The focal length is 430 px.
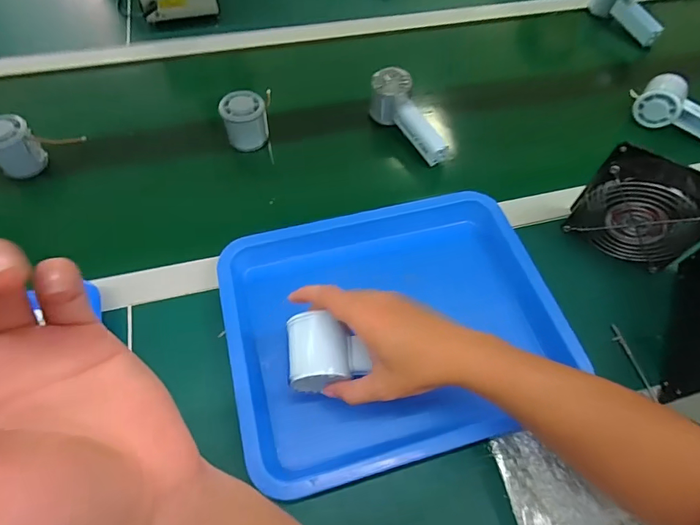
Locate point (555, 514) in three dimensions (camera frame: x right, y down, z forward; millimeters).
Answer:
(178, 218, 376)

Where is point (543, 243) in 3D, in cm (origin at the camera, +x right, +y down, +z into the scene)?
(24.7, -2.4, 55.5)

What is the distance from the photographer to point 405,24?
0.787m

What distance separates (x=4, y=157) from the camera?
527 millimetres

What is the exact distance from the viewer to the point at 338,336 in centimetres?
38.3

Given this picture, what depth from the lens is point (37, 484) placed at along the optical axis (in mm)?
121

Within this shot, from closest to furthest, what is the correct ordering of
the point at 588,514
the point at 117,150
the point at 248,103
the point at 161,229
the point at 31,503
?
1. the point at 31,503
2. the point at 588,514
3. the point at 248,103
4. the point at 117,150
5. the point at 161,229

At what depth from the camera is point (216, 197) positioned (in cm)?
88.0

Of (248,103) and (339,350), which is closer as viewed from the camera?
(339,350)

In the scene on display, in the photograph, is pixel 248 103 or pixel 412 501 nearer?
pixel 412 501

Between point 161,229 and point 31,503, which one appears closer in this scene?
point 31,503

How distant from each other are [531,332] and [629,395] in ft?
0.478

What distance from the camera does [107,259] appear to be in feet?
2.472

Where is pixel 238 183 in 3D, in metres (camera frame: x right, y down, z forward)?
(-0.228, -0.162, 0.893)

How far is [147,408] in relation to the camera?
16.9 centimetres

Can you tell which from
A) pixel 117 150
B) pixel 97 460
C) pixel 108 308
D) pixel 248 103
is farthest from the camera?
pixel 117 150

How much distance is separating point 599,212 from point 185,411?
1.616 ft

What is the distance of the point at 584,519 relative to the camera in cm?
37.1

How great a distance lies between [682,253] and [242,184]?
2.424 ft

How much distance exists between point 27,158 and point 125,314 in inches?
10.50

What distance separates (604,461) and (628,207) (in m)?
0.272

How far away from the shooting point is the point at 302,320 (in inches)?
15.15

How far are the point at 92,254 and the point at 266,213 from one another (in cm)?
33.8
